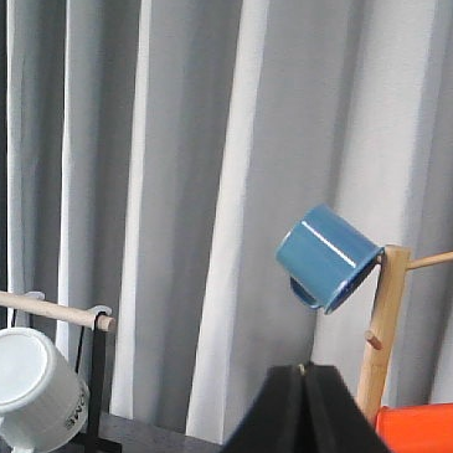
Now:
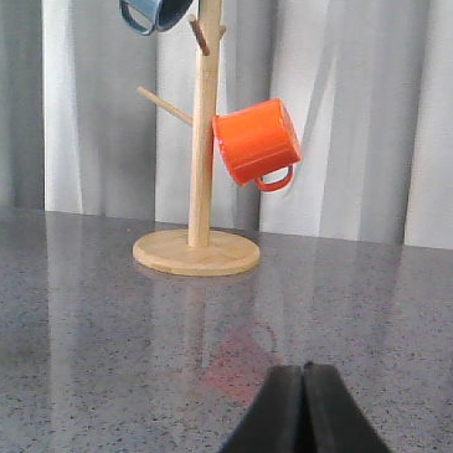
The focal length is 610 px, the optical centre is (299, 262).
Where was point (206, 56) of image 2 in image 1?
[377, 350]
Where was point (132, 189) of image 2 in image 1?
hidden
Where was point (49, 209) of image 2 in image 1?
[189, 432]
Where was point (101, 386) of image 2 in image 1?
out of view
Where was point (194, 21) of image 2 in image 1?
[369, 330]
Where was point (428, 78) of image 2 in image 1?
out of view
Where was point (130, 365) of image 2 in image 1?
out of view
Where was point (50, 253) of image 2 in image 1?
out of view
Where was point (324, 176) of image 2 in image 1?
out of view
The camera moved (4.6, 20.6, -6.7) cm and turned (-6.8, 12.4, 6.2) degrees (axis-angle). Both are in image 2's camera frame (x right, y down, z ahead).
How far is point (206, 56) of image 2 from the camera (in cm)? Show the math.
In image 1: (377, 350)
Lens distortion: small
Without the rotation = (377, 350) rotated by (6.8, -12.4, -6.2) degrees = (249, 275)
Shift in y = 275 − 56 = 219 px
Pixels from centre = 275 − 262 = 13 px
Depth = (focal length × move down − pixels from centre × move ahead) ÷ shift = (610 × 20.6 − 13 × (-6.7)) ÷ 219 = (12566 − (-87.1)) ÷ 219 = 12653.1 ÷ 219 = 57.8 cm
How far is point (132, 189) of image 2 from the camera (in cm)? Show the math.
In image 1: hidden, so can't triangulate
Depth ≈ 78.5 cm
